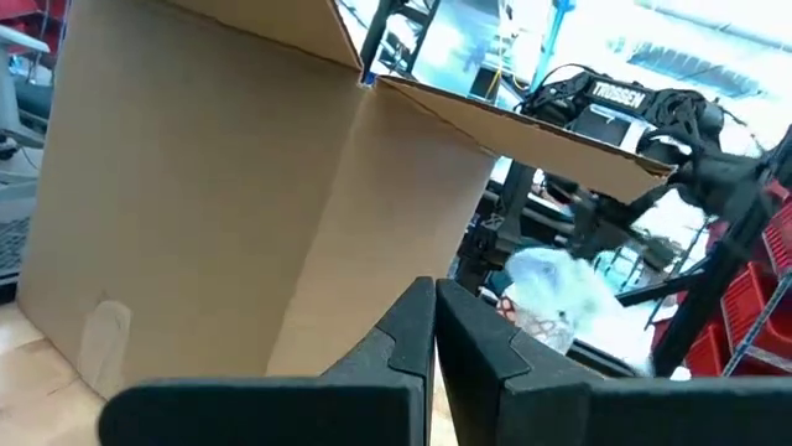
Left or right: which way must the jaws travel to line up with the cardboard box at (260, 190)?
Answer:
left
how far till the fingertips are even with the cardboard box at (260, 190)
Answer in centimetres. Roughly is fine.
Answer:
13 centimetres
